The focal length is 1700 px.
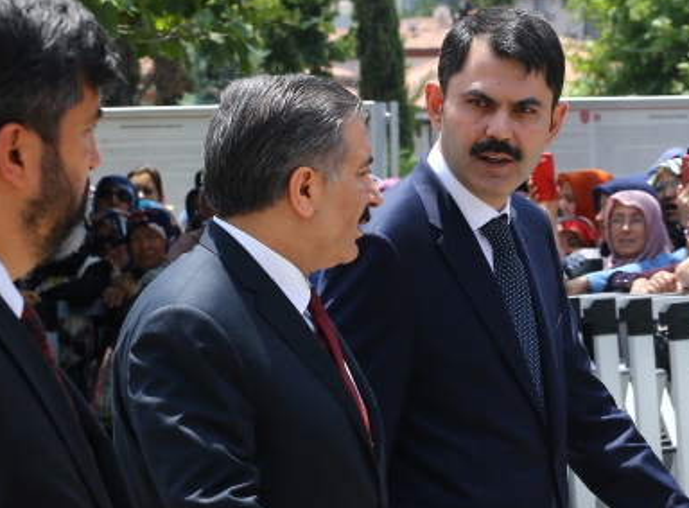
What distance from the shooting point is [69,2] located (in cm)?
188

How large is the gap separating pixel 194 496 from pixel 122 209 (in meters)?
8.75

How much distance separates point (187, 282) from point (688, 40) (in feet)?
114

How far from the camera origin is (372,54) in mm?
67077

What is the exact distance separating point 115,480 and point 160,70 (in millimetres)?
38557

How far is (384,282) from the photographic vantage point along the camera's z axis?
3.39m

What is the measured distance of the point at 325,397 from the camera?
8.97 feet

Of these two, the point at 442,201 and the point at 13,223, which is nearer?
the point at 13,223

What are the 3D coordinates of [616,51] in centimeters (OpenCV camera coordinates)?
(604, -450, 3797)

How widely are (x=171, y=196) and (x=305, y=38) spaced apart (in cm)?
3347

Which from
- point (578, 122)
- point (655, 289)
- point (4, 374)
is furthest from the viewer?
point (578, 122)

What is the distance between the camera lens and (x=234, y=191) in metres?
2.88

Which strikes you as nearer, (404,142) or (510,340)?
(510,340)

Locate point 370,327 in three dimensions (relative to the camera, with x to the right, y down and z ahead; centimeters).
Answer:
(5, 15, 336)

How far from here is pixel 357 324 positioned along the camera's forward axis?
3.37 m

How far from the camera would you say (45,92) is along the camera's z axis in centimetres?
182

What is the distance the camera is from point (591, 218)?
9969 millimetres

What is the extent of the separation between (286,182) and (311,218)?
0.07m

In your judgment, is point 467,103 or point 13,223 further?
point 467,103

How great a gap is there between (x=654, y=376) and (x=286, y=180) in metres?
3.32

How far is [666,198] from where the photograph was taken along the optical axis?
9.14m

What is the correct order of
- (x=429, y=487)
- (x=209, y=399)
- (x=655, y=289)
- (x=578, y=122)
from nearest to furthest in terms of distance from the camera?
(x=209, y=399), (x=429, y=487), (x=655, y=289), (x=578, y=122)

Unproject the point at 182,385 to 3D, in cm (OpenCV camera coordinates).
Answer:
(-25, 20, 263)
